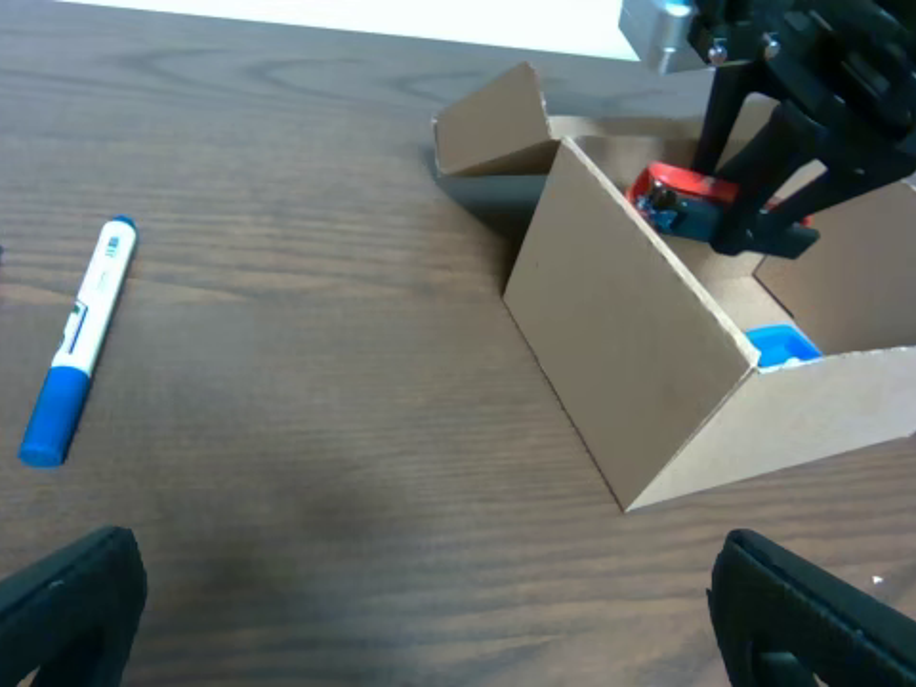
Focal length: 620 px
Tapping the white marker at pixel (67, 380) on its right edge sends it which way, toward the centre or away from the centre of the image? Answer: away from the centre
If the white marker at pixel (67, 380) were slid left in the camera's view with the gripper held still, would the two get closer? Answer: no
